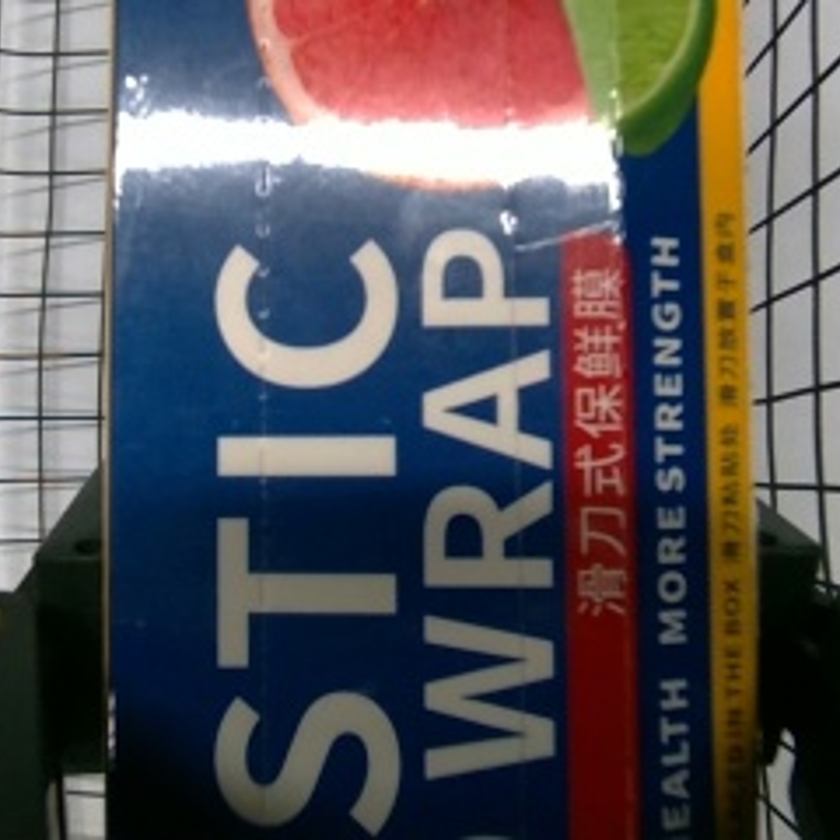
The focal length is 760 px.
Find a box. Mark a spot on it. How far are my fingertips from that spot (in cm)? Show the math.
Where the fingertips would meet: at (387, 478), depth ≈ 11.2 cm
Box: at (435, 572), depth ≈ 5.3 cm
Forward = object depth − fingertip depth = 5.3 − 11.2 = -5.9 cm
Right of the fingertips ≈ -0.1 cm
Down from the fingertips ≈ 0.2 cm
Total distance = √(forward² + right² + down²) = √((-5.9)² + (-0.1)² + 0.2²) = 5.9 cm
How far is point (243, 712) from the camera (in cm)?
5.3
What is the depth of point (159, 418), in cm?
5.4
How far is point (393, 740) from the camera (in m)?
0.052
